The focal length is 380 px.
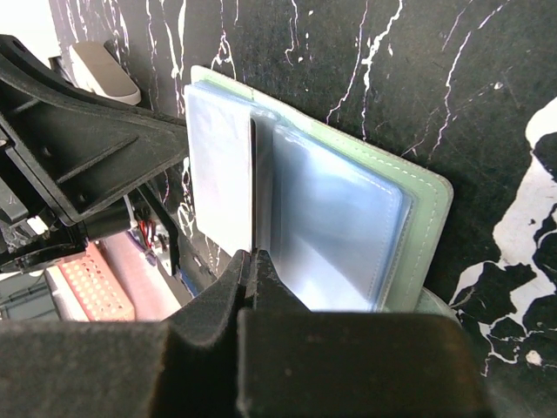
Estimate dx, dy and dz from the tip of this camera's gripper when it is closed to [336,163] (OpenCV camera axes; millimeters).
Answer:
(31, -35, -15)

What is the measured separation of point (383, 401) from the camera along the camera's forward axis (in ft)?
0.095

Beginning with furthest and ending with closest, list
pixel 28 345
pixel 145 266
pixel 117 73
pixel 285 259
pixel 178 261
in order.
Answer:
pixel 145 266
pixel 178 261
pixel 117 73
pixel 285 259
pixel 28 345

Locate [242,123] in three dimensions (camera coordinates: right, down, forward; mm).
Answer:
(-16, -38, 166)

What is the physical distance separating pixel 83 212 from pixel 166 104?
0.101 meters

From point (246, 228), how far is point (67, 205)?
99mm

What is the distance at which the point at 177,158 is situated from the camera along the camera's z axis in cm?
21.8

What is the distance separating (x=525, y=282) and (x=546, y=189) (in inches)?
1.06

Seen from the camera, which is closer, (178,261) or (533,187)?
(533,187)

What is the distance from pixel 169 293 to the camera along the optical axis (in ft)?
1.463

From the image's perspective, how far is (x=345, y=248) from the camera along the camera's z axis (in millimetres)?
142

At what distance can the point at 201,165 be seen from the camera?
0.669ft

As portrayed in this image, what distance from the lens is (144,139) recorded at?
21.0 cm

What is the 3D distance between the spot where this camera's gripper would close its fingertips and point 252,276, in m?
0.040

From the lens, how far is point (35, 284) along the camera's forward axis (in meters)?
2.463

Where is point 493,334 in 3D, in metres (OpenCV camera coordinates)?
(0.065, 0.038, 0.115)

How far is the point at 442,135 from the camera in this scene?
0.108m

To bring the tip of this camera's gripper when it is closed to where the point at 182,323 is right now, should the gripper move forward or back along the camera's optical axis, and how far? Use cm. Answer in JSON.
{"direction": "back", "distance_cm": 7.5}

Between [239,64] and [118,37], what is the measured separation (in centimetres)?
18.0

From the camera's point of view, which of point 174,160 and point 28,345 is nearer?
point 28,345

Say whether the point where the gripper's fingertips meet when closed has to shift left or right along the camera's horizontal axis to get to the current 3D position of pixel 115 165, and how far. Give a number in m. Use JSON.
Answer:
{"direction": "left", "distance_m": 0.081}

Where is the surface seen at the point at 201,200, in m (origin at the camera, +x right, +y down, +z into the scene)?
(-0.045, -0.005, 0.217)

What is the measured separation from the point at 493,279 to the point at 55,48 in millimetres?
641

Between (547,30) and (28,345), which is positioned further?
(547,30)

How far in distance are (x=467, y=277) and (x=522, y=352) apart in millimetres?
25

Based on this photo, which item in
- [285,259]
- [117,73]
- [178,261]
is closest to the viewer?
[285,259]

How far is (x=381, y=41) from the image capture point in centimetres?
11.4
